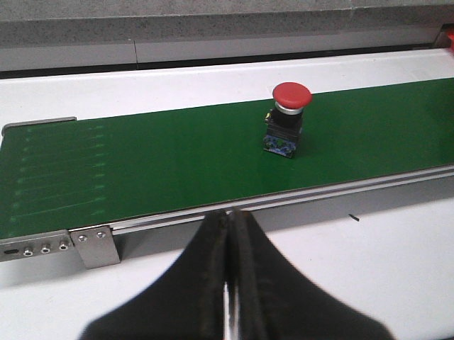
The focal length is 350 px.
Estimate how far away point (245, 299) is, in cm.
7.4
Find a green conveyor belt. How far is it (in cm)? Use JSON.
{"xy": [92, 171], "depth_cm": 35.4}
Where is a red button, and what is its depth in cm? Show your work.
Location: (291, 95)
Edges: (273, 95), (311, 95)
Size in pixels = 311 - 273 = 38 px
Actual size ≈ 3.7 cm
Distance = focal length × actual size / size in pixels = 350 × 3.7 / 38 = 34.1 cm
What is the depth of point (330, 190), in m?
0.361
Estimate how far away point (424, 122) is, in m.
0.434
